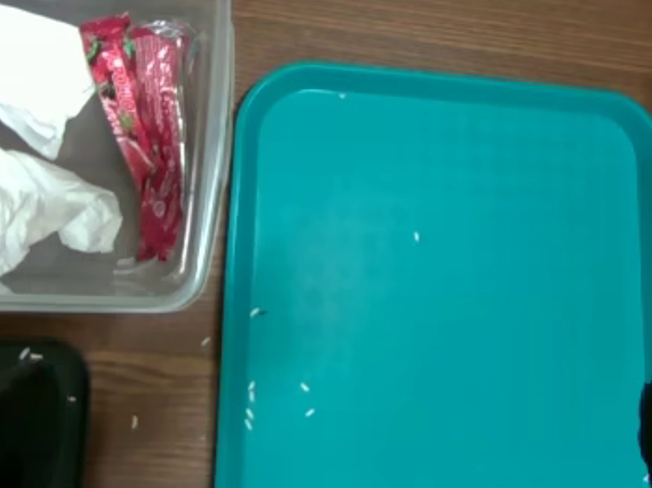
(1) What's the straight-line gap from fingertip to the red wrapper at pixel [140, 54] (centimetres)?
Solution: About 28.5 centimetres
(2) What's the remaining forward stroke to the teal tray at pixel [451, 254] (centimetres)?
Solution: About 26.2 centimetres
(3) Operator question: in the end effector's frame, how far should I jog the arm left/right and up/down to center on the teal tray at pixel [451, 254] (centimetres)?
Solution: Right 6.3 centimetres / down 14.4 centimetres
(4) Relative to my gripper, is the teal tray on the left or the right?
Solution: Right
